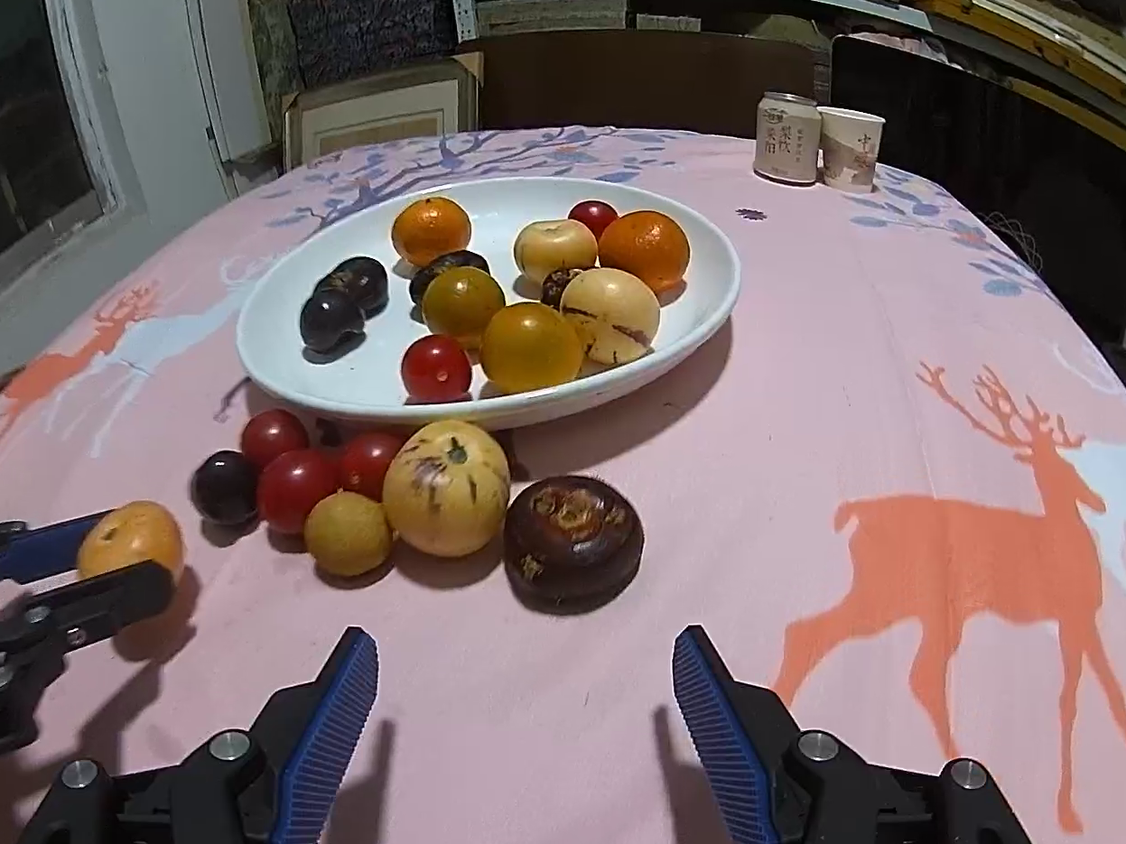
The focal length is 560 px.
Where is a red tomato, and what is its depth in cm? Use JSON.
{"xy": [295, 479], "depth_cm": 17.8}
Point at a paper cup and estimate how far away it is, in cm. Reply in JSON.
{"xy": [847, 134], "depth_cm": 38.4}
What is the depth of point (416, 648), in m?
0.158
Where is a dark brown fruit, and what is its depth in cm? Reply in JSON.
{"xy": [571, 533], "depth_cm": 15.7}
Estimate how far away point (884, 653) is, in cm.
13.7
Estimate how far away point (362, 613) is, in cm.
16.8
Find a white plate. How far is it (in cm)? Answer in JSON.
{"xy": [360, 385], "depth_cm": 24.0}
